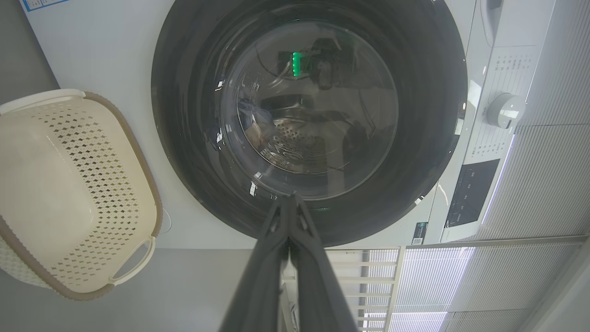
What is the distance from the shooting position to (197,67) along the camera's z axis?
0.337m

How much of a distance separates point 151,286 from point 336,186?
0.611 metres

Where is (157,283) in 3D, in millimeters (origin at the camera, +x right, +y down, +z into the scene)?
(-417, 315, 658)

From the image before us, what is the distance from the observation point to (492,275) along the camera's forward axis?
0.782 m

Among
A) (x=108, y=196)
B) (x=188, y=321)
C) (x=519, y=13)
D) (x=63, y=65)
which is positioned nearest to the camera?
(x=519, y=13)

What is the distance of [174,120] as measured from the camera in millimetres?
369

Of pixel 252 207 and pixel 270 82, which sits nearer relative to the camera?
pixel 270 82

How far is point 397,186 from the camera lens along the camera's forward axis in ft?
1.303

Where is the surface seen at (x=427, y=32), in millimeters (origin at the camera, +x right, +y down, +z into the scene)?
(170, -191, 284)

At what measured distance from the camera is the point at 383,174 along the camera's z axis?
15.82 inches

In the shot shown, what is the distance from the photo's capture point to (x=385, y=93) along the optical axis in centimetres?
35.3

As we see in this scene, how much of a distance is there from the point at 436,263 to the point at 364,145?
637 mm

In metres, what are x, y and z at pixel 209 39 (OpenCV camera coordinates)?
(-0.128, -0.201, 0.318)

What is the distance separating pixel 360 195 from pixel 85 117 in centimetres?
52.0

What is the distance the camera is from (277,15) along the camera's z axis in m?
0.309

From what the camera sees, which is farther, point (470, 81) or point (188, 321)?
point (188, 321)

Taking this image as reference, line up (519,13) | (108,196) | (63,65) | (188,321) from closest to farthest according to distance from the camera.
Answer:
1. (519,13)
2. (63,65)
3. (108,196)
4. (188,321)

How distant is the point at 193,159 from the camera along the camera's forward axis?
40.1cm

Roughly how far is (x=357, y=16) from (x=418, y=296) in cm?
97.9

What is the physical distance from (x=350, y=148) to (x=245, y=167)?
19.7cm

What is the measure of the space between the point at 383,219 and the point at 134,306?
0.656 meters

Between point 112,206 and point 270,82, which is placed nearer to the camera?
point 270,82

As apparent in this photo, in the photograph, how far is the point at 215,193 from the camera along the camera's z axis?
0.421 m
